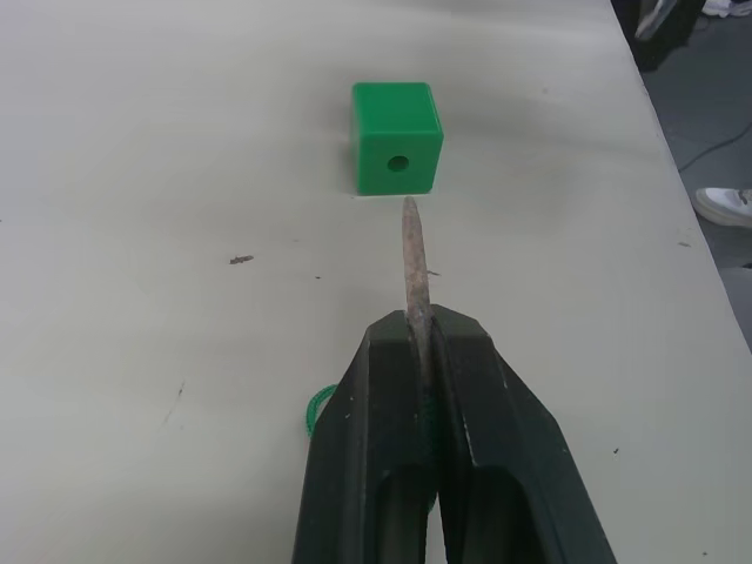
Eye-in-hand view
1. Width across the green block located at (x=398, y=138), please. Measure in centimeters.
2.8 cm
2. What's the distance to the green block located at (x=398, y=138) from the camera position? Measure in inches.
6.0 in
